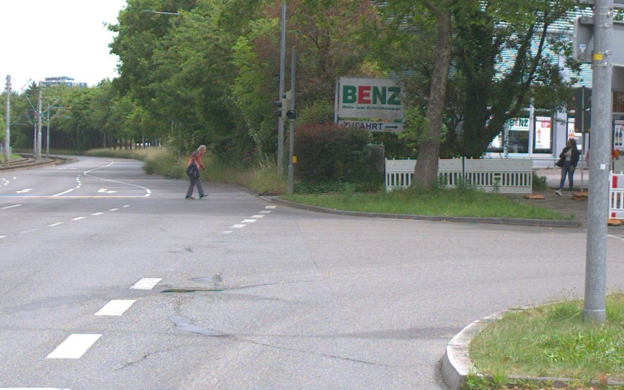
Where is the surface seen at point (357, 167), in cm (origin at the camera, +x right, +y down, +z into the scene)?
(136, -81, 5379)

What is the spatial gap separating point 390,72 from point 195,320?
4473 centimetres

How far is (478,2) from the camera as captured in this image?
162ft

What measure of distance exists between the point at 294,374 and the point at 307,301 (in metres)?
5.32

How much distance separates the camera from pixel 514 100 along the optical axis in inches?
2101

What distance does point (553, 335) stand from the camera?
13201 mm

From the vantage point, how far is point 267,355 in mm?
13210

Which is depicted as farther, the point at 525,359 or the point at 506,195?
the point at 506,195

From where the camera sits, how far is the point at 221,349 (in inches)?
533

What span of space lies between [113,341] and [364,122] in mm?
41726

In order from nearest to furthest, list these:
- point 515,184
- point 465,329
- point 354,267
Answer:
point 465,329, point 354,267, point 515,184

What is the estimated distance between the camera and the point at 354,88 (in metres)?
55.3

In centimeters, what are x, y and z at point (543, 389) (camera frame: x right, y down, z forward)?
(142, 118, 1097)

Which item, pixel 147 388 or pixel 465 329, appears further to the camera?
pixel 465 329

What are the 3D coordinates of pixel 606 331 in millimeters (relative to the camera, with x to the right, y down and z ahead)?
(2236, 1037, 13642)

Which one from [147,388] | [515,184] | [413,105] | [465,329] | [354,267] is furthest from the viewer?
[413,105]

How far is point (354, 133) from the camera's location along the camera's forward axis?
177 feet

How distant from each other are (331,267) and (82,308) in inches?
277

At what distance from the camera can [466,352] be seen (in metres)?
12.4

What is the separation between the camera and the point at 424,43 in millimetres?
50557

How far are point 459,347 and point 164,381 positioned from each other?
297 cm

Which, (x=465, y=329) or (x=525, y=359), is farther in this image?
(x=465, y=329)

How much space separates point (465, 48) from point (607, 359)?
35.2 metres
